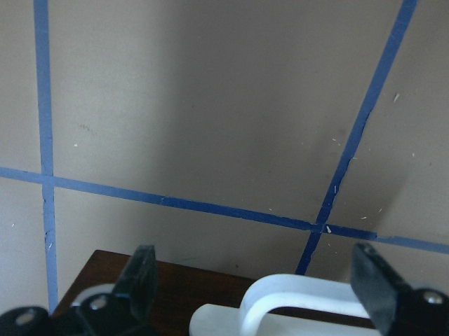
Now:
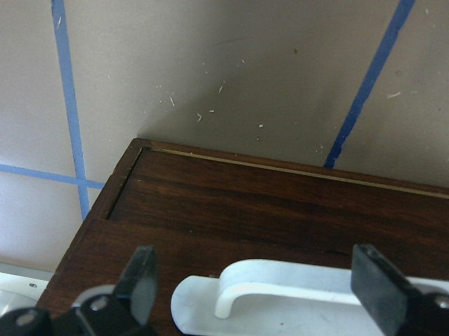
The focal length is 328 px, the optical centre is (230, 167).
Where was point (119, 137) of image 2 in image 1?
hidden
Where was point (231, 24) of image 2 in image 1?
[186, 250]
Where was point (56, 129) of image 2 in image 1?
hidden
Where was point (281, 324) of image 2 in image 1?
out of view
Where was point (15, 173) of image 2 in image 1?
out of view
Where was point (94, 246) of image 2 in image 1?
out of view
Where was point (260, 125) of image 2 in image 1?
hidden
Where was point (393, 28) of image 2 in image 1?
[306, 254]
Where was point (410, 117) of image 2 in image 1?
hidden
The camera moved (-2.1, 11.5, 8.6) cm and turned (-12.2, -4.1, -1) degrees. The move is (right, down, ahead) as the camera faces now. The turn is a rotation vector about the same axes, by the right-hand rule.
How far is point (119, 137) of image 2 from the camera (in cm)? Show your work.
In image 1: hidden, so can't triangulate
Estimated depth ≈ 30.8 cm
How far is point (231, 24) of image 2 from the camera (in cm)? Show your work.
In image 1: (186, 250)
Lens distortion: small
With the camera's turn undone = (186, 250) rotated by (12.2, 4.1, 1) degrees = (210, 178)
Parallax in y = 178 − 24 = 154 px
Pixels from centre = 178 − 167 = 11 px
Depth = (focal length × move down − pixels from centre × move ahead) / parallax = (328 × 11.5 − 11 × 8.6) / 154 = (3772 − 94.6) / 154 = 3677.4 / 154 = 23.9 cm
